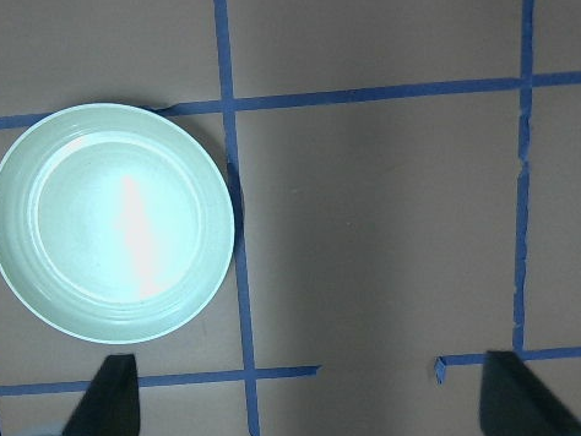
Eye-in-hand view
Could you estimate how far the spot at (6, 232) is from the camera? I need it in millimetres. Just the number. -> 461
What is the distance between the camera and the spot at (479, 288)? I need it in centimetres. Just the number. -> 50.2
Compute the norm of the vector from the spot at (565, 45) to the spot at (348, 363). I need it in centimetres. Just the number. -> 31.8
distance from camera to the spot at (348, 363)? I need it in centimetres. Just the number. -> 51.2
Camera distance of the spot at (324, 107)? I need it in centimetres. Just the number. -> 46.9
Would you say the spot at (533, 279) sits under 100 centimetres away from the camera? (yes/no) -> Yes.
